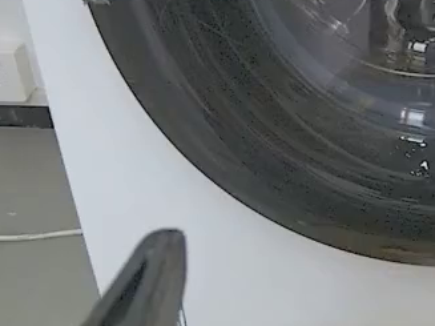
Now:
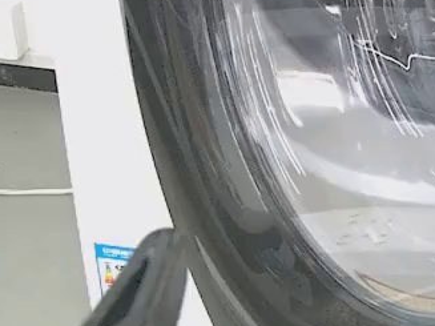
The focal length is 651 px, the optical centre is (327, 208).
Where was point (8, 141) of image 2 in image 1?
[22, 184]
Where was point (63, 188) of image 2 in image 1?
[73, 228]
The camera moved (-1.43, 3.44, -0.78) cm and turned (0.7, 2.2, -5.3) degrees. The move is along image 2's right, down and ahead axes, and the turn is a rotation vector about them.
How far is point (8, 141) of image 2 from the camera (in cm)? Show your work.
Same point in image 1: (22, 184)
Lens distortion: small
With the camera's turn undone = (22, 184) rotated by (-0.7, -2.2, 5.3) degrees = (-6, 162)
Parallax in y = 162 − 141 = 21 px
Pixels from centre = 162 − 208 = -46 px
Depth = (focal length × move down − pixels from centre × move ahead) ÷ parallax = (651 × 3.44 − (-46) × (-0.78)) ÷ 21 = (2239.44 − 35.88) ÷ 21 = 2203.56 ÷ 21 = 104.9 cm
